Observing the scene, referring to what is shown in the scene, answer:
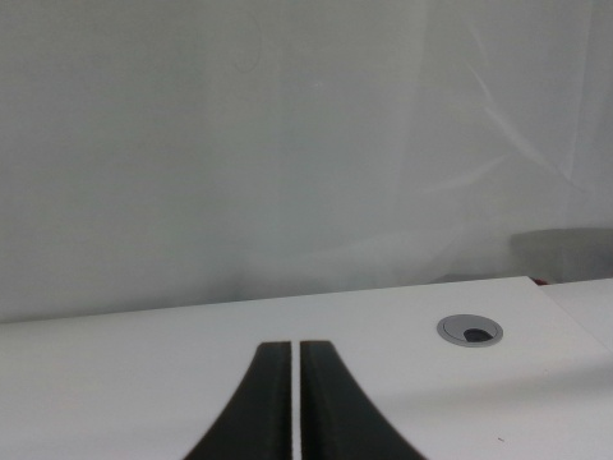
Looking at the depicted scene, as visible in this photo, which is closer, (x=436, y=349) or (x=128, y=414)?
(x=128, y=414)

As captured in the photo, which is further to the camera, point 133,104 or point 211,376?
point 133,104

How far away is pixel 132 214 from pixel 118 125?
0.09 meters

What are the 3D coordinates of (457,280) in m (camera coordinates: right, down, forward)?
(0.179, 0.060, 0.698)

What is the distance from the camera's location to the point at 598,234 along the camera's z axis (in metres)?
0.72

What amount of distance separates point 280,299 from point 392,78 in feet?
0.84

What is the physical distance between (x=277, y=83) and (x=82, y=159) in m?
0.20

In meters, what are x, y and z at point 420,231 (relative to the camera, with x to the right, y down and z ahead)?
(0.129, 0.002, 0.662)

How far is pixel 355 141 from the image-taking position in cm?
60.5

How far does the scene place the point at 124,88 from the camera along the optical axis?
52.9 cm

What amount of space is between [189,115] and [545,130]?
0.39 metres

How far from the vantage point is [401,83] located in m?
0.60

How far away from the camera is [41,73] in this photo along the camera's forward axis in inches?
19.98

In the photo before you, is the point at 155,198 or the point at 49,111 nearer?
the point at 49,111

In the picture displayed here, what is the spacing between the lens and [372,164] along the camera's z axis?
0.62 meters

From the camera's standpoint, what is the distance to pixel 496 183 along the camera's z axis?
0.67m

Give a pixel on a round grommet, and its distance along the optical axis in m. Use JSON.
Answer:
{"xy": [470, 331], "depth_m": 0.549}

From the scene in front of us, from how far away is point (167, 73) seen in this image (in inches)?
21.06
